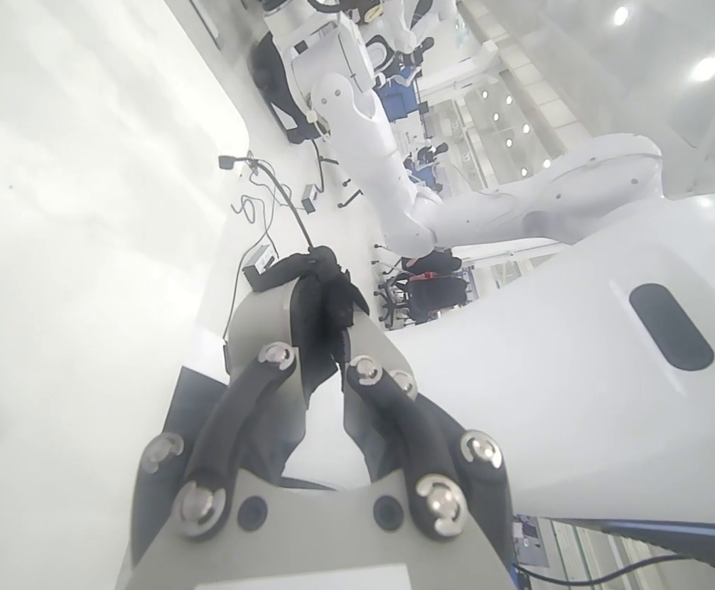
Operator: Estimate how far from the lens the point at (132, 146) is. (in inches)
Robot: 14.7 in
Operator: How far into the scene is the point at (252, 424), counting from the camera (inches)?
Robot: 2.8 in
Operator: How far is the point at (686, 286) from where the picture was taken (inches)?
Robot: 10.2 in
Operator: What depth does the camera see the point at (620, 47) at (inches)?
Robot: 178.6 in
Operator: Between the point at (160, 512) and the point at (137, 102), what's closest to the camera?
Robot: The point at (160, 512)
Operator: Say the depth of the point at (333, 341). (in inches)
Robot: 4.4 in
Operator: how far is it the point at (252, 424) to the point at (686, 286)
(in inches)
Robot: 12.9 in
